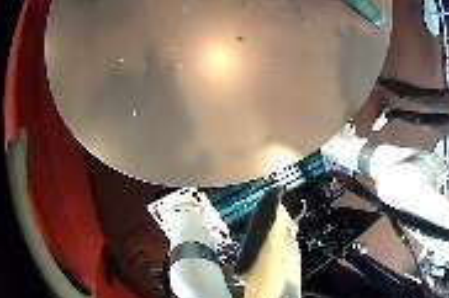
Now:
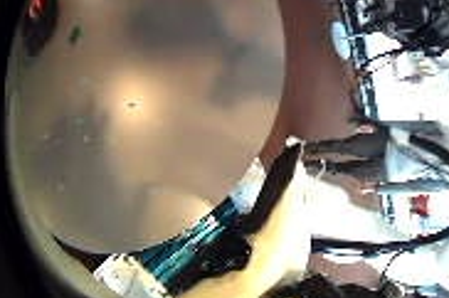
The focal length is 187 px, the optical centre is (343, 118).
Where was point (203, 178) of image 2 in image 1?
[298, 128]
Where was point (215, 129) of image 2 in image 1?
[318, 82]
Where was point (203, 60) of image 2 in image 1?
[312, 11]
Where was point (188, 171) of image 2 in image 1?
[285, 118]
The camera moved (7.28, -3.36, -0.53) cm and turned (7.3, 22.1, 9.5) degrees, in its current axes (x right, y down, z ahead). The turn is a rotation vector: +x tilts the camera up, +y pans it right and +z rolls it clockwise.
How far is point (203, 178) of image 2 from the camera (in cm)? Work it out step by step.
Same point in image 1: (298, 128)
Lens distortion: too large to triangulate
Estimated depth ≈ 33.6 cm
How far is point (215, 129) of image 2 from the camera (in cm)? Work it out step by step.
Same point in image 1: (318, 82)
Lens distortion: too large to triangulate
Estimated depth ≈ 37.8 cm
